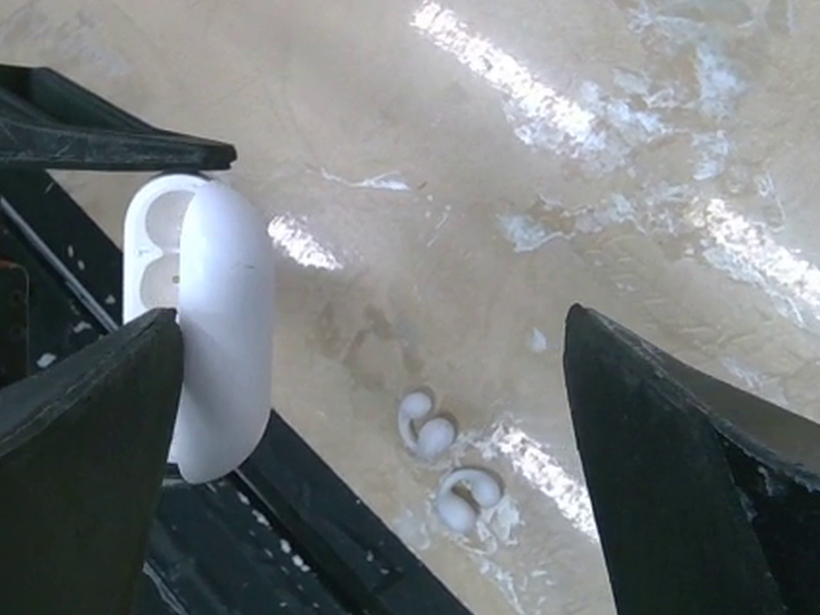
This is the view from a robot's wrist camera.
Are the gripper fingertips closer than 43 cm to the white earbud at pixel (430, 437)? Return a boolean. True
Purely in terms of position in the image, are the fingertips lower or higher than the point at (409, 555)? Higher
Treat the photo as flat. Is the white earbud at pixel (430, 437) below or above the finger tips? Below
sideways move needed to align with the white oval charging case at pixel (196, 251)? Left 4 cm
